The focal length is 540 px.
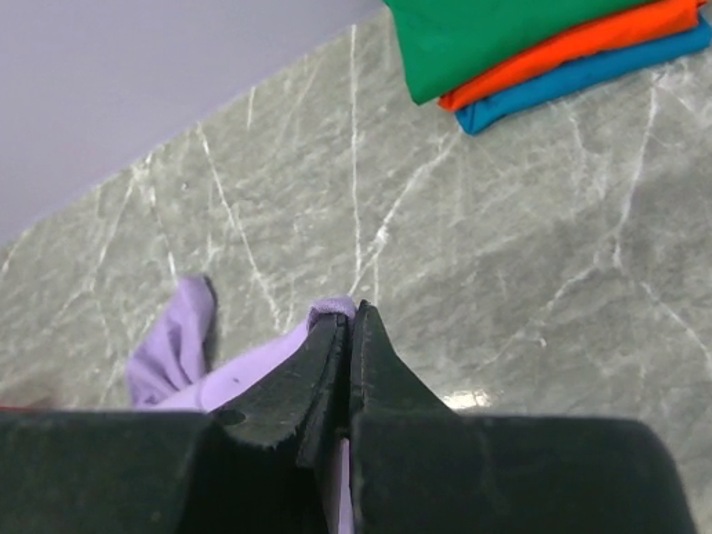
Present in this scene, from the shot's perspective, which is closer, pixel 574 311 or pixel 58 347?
pixel 574 311

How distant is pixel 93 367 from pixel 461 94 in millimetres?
549

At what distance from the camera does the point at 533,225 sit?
47.1 cm

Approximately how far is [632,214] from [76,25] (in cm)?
57.3

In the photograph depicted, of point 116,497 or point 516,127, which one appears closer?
point 116,497

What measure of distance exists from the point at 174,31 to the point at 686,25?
50.3 centimetres

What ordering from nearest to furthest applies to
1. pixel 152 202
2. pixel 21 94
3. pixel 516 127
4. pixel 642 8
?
pixel 642 8
pixel 516 127
pixel 21 94
pixel 152 202

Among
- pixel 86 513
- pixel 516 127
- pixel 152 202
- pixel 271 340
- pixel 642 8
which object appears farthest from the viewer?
pixel 152 202

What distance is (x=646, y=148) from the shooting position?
1.450ft

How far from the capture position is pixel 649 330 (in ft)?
1.339

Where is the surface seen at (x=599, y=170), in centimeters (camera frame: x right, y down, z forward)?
(20.9, -8.3, 45.5)

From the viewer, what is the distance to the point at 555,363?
434mm

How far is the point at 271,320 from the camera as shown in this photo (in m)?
0.578

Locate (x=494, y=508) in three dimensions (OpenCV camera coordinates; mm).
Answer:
(8, 14, 30)

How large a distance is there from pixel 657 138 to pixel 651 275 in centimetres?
11.8

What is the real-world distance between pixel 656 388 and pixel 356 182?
33.4 centimetres

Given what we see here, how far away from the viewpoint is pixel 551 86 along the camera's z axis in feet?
1.558

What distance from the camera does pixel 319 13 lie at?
613 millimetres

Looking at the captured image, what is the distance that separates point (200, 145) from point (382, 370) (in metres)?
0.663

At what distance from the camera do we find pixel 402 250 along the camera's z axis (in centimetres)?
52.5

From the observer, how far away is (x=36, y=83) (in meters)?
0.616

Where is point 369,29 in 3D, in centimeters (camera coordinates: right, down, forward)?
(1.5, -27.5, 61.9)
